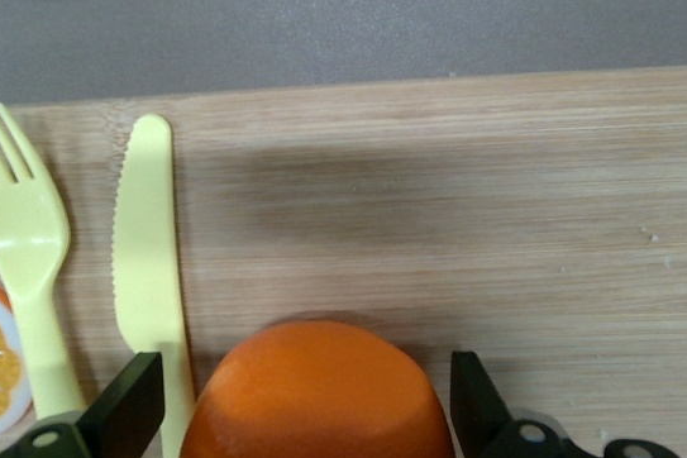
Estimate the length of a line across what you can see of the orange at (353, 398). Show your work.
Real span ≈ 6.2 cm
Edges: (199, 398), (437, 398)
Apparent span = 437 - 199 = 238 px
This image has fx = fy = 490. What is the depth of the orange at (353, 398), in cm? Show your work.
Distance from the camera = focal length * real span / apparent span = 490 * 6.2 / 238 = 12.8 cm
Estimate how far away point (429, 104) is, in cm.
14.2
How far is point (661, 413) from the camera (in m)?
0.15
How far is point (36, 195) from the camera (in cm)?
14.5
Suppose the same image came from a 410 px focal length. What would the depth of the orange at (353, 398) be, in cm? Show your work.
Distance from the camera = focal length * real span / apparent span = 410 * 6.2 / 238 = 10.7 cm
